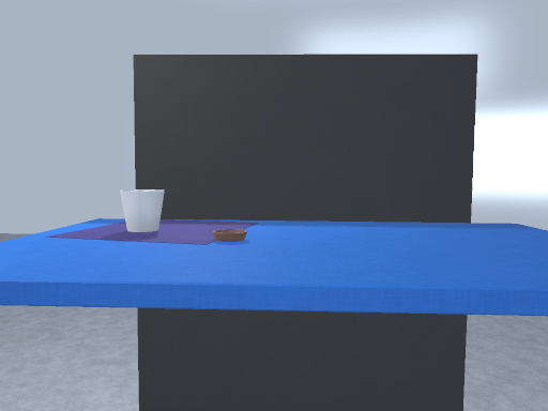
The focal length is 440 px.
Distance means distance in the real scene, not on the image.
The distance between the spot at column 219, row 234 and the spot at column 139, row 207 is 0.200 m.
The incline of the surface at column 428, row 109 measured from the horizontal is 90 degrees.
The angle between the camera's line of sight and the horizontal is 4 degrees.
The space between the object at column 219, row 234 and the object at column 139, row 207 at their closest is 0.155 m.
